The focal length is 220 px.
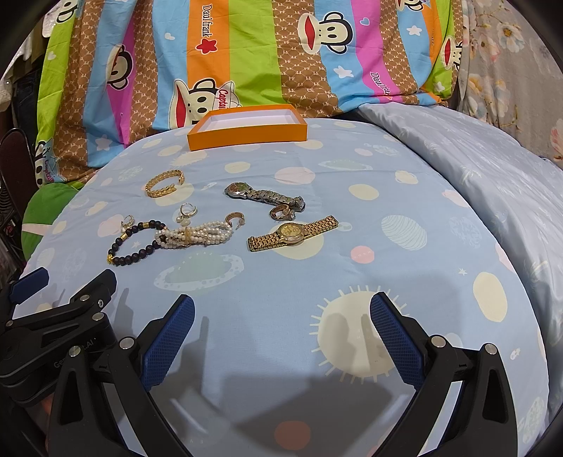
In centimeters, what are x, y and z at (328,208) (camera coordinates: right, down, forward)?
(4.6, -2.8, 21.2)

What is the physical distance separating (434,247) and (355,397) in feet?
0.497

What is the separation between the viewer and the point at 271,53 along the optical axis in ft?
1.587

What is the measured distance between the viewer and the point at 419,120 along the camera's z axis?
1.352ft

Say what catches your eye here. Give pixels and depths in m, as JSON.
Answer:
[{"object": "orange box", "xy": [246, 131], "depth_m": 0.330}]

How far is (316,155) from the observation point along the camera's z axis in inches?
11.91

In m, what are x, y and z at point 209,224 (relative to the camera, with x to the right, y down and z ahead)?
(-0.065, -0.011, 0.186)

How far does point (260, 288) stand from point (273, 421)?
91 mm

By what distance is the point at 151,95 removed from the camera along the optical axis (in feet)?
1.628

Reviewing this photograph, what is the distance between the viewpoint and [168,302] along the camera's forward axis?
14.0cm

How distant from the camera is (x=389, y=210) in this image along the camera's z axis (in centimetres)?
20.9

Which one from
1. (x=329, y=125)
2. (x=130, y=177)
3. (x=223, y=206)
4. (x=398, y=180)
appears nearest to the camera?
(x=223, y=206)

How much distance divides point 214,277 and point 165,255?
0.057m

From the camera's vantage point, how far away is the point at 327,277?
6.08 inches

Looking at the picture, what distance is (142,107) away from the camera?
0.503 m

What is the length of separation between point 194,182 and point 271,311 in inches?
7.91

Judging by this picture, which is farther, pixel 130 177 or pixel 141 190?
pixel 130 177

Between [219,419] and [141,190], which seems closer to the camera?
[219,419]
